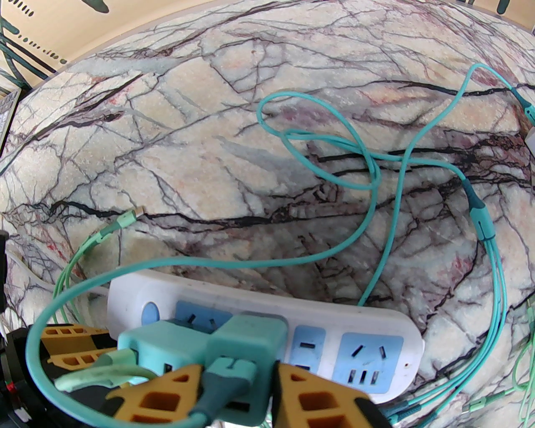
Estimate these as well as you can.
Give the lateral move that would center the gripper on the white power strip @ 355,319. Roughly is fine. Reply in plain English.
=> The TCP must translate sideways to align with the white power strip @ 355,319, by 5 cm to the right.
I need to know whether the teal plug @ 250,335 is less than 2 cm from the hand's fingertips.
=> Yep
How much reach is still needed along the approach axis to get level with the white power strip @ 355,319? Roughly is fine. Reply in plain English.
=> The approach-axis offset between the TCP and the white power strip @ 355,319 is 3 cm.
